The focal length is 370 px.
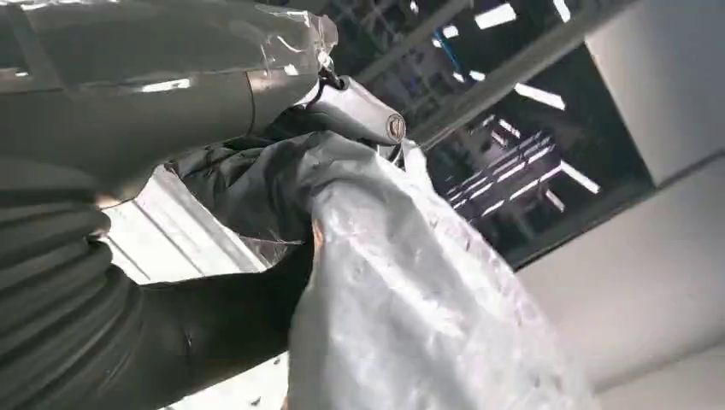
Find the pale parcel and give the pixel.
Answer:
[419,290]

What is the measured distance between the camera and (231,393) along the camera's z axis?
0.232 metres
